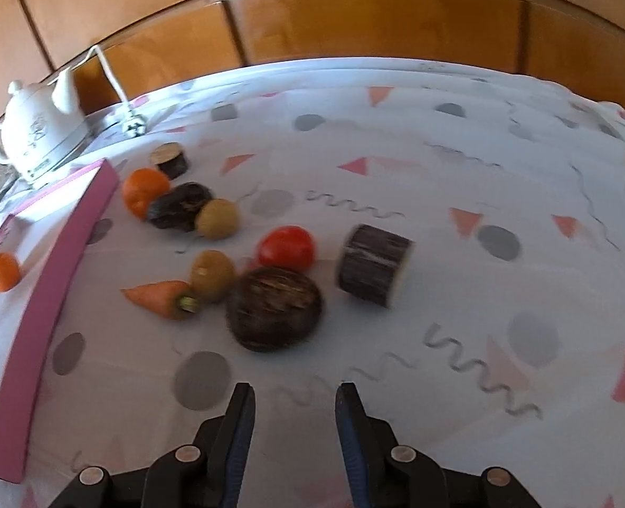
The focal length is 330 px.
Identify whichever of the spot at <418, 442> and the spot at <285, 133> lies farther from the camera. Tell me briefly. The spot at <285, 133> is further.
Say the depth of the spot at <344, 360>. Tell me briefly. I'd estimate 0.140 metres.
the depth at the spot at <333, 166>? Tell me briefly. It's 0.248 metres away.
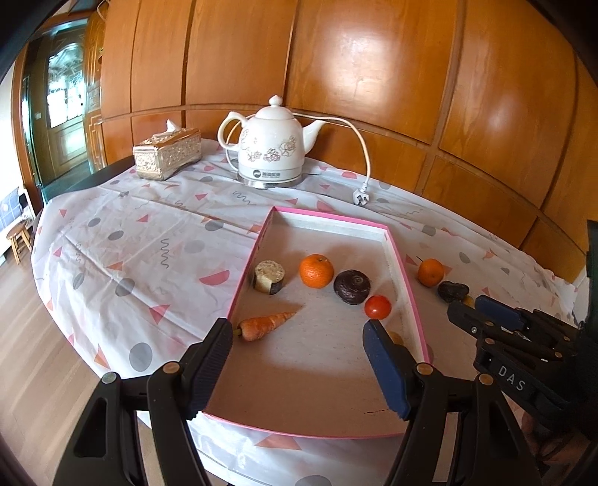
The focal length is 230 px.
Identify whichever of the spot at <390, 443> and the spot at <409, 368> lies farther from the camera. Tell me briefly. The spot at <390, 443> is further.
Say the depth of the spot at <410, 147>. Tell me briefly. I'd estimate 0.449 metres.
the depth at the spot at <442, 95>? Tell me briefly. It's 0.337 metres away.
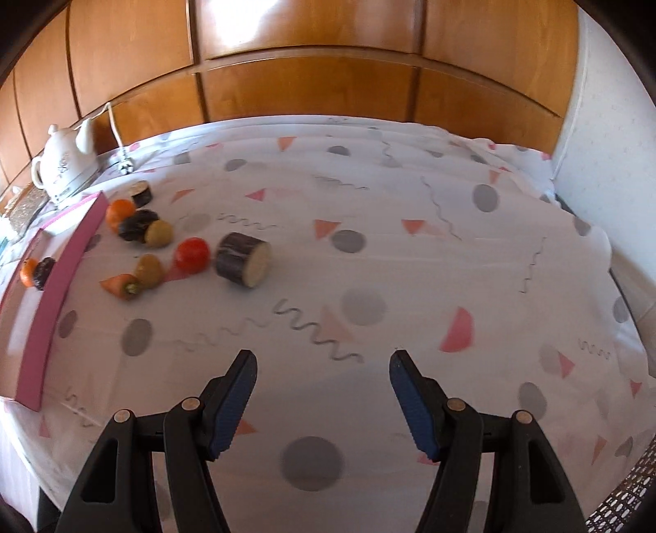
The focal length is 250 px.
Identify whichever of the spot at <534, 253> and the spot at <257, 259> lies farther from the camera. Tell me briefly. The spot at <534, 253> is further.
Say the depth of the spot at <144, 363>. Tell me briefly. I'd estimate 0.135 metres.
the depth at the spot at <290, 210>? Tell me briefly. It's 0.238 metres away.
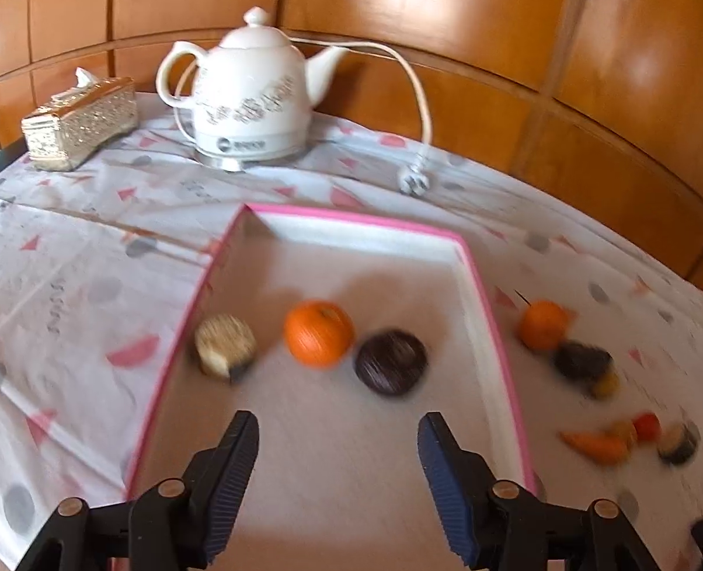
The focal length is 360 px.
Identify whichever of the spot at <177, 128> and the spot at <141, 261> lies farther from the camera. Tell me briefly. The spot at <177, 128> is further.
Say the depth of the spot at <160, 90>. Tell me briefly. I'd estimate 0.365 metres.
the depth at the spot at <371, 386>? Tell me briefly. It's 0.193 metres away.
